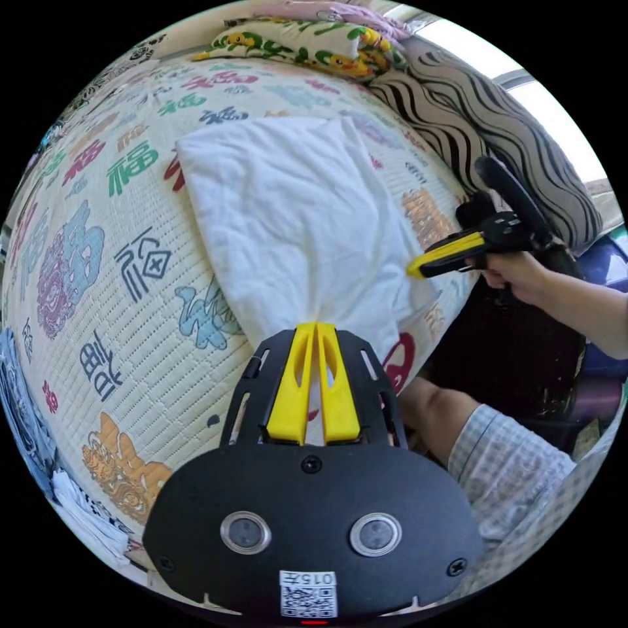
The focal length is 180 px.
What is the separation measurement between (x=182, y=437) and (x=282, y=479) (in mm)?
171

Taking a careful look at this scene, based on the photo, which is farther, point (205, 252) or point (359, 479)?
point (205, 252)

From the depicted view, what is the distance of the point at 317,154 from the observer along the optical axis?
184mm

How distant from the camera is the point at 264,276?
0.17m

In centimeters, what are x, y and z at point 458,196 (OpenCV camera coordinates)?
(47.8, -41.2, 41.3)

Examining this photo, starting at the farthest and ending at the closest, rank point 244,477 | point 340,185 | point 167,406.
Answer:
point 340,185 > point 167,406 > point 244,477

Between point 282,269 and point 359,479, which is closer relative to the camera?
point 359,479

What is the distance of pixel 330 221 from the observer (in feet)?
0.64

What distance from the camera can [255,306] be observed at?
163 mm

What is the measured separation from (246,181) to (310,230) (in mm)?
93

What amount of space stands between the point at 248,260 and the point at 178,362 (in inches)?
4.67

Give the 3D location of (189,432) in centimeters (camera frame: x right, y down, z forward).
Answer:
(-12.6, 11.1, 13.7)

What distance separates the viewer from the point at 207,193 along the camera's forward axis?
14.4 cm

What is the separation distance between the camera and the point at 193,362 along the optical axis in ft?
0.48

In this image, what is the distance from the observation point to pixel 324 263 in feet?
0.62

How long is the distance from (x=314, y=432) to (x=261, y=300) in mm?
154

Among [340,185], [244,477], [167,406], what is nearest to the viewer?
[244,477]

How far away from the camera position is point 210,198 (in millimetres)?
147

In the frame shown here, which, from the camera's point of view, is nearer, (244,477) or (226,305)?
(244,477)

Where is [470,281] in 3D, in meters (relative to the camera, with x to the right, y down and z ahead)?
(0.371, -0.093, 0.343)

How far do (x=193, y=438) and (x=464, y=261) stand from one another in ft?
1.14

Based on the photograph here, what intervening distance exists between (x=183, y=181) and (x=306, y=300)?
0.685ft

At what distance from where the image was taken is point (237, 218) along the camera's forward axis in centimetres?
16.1
